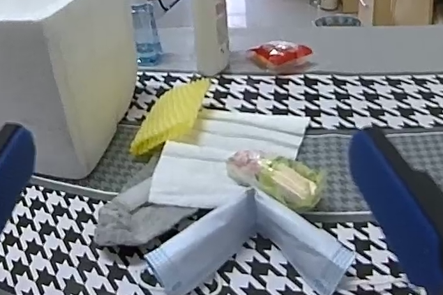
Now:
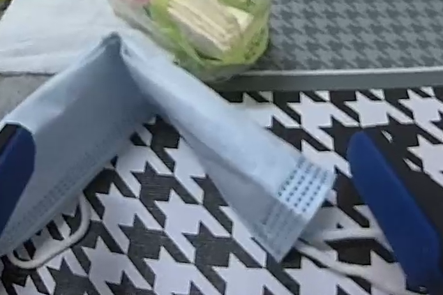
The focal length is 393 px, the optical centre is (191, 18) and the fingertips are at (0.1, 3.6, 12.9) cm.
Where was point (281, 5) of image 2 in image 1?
[327, 176]
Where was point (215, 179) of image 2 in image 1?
[294, 263]
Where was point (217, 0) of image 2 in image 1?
[297, 173]
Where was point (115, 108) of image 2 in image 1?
[240, 228]
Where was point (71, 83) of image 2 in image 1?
[230, 211]
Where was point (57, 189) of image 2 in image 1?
[204, 270]
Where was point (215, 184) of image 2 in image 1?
[293, 266]
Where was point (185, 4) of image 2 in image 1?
[281, 174]
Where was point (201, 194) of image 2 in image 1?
[285, 271]
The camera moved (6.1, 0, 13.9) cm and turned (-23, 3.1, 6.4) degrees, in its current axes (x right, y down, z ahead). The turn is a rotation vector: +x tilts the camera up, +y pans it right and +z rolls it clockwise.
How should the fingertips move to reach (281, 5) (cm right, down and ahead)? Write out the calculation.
Match in image 1: (327, 176)
Lens distortion: too large to triangulate
Depth by eye ≈ 20.3 cm
Right of the camera = (x − centre x) × depth ÷ focal length = (281 − 191) × 20.3 ÷ 393 = 4.6 cm
Down from the camera = (y − centre y) × depth ÷ focal length = (5 − 18) × 20.3 ÷ 393 = -0.7 cm
From the fingertips = (right, down, depth) − fingertips = (4.6, -0.7, 20.3) − (0.1, 3.6, 12.9) = (4.5, -4.3, 7.4) cm
If I closed now, would that point be between the fingertips? no
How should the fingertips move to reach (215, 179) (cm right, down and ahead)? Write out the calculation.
Match in image 1: (294, 263)
Lens distortion: too large to triangulate
Depth by eye ≈ 13.0 cm
Right of the camera ≈ 0.8 cm
Down from the camera ≈ 5.7 cm
From the fingertips = (right, down, depth) − fingertips = (0.8, 5.7, 13.0) − (0.1, 3.6, 12.9) = (0.7, 2.1, 0.1) cm
If I closed now, would that point be between the fingertips? no
